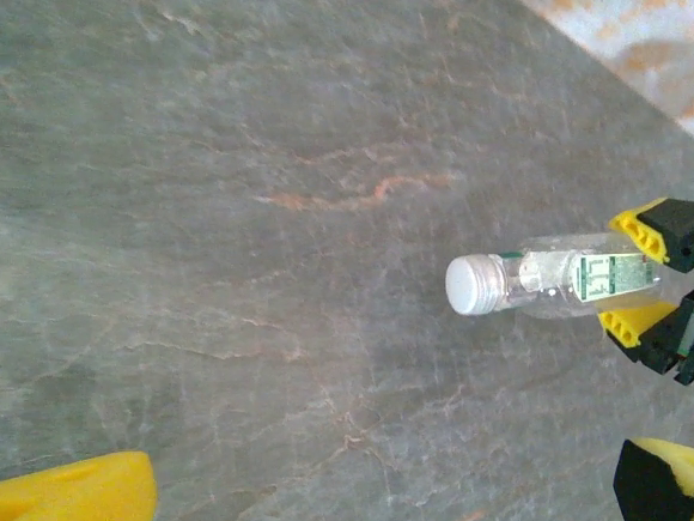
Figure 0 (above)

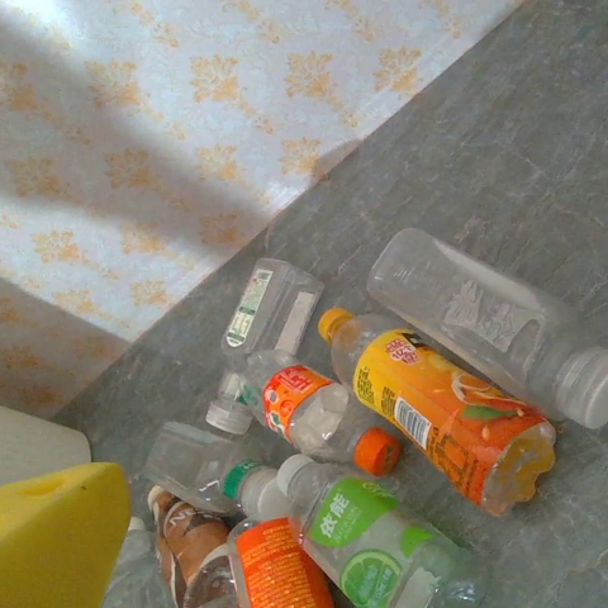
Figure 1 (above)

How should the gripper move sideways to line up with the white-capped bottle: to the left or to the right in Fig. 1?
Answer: right
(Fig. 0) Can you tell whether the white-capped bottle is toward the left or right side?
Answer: right
